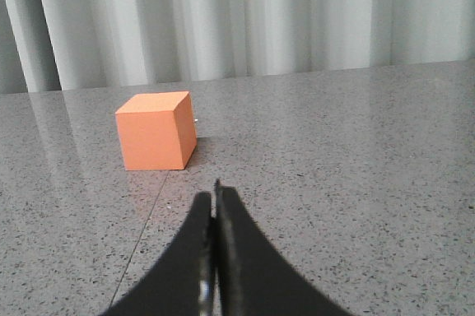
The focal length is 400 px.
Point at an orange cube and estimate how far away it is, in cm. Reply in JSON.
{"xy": [156, 131], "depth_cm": 38.6}
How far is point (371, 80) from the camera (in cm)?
60.7
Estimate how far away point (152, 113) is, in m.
0.38
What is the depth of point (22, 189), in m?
0.39
